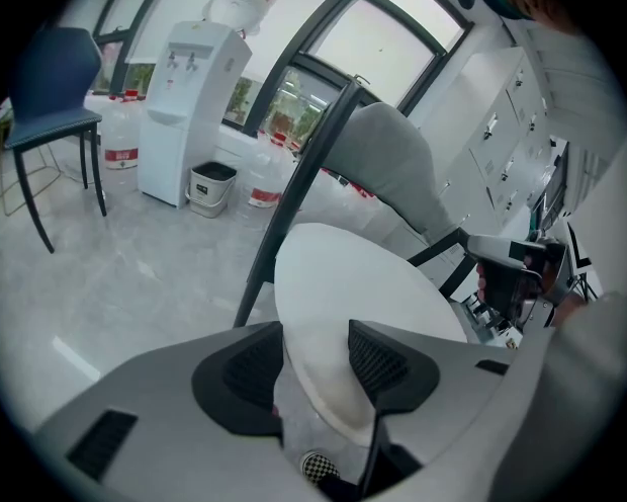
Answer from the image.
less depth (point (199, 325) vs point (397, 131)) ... point (397, 131)
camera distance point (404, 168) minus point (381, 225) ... -0.350 metres
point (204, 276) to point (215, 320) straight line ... 0.188 metres
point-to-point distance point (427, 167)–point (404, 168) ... 0.092 metres
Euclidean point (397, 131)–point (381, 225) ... 0.479 metres
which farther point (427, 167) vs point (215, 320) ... point (215, 320)
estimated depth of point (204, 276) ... 0.555 metres
